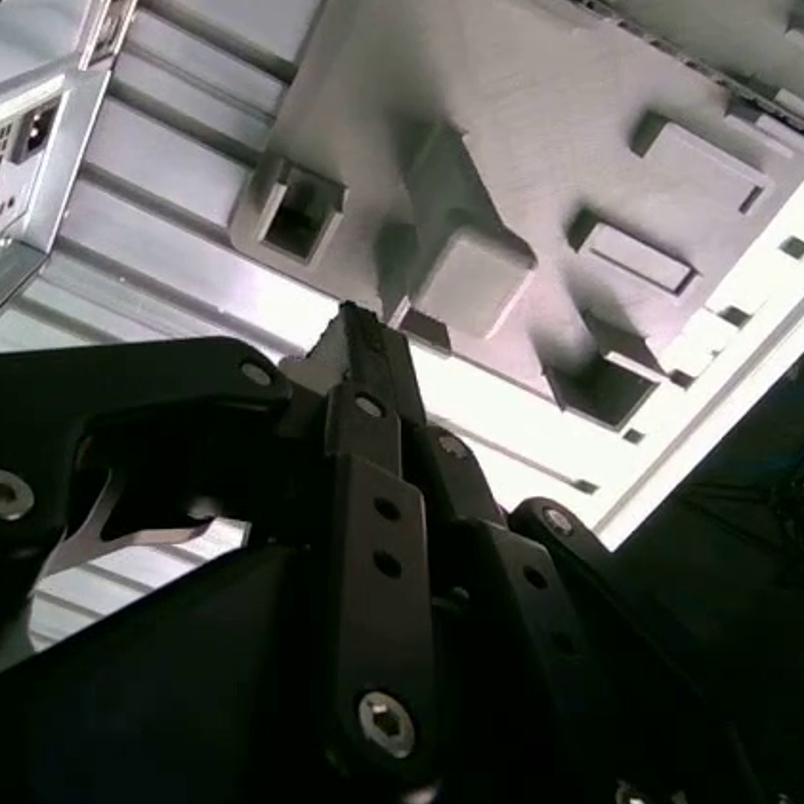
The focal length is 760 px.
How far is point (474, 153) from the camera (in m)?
0.328
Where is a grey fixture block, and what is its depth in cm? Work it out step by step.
Position in the image: (736, 186)
Edges: (638, 130), (762, 201)
Size in pixels = sqrt((762 - 638)^2 + (201 - 130)^2) = 143 px
True size ≈ 6.2 cm
Depth = focal length * true size / size in pixels = 760 * 6.2 / 143 = 33.0 cm
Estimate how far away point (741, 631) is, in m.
1.565
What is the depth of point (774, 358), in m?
0.377
